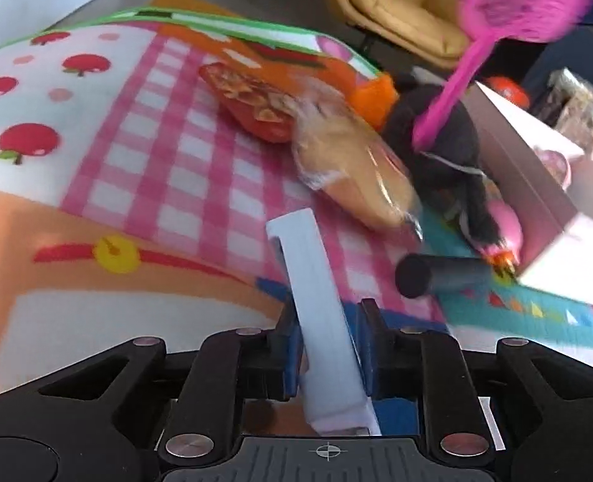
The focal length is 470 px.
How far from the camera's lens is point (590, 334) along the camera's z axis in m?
0.302

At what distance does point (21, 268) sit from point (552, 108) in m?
1.113

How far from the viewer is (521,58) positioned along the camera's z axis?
2109 millimetres

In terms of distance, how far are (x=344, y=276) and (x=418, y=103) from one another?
0.146 meters

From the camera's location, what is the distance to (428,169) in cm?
28.9

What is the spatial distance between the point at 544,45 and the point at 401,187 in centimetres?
227.4

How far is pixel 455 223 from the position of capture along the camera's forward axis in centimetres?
30.4

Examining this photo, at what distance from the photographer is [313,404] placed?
11.7 cm

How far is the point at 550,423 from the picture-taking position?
6.1cm

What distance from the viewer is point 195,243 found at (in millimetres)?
189

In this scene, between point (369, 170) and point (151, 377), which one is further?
point (369, 170)

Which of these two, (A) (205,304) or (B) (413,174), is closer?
(A) (205,304)

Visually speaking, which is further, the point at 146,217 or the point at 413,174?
the point at 413,174

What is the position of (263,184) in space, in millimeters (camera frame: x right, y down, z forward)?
(-17, -30, 244)

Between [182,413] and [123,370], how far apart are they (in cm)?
1.9

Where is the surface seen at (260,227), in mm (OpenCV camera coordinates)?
(-17, -6, 218)

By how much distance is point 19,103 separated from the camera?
0.649 feet
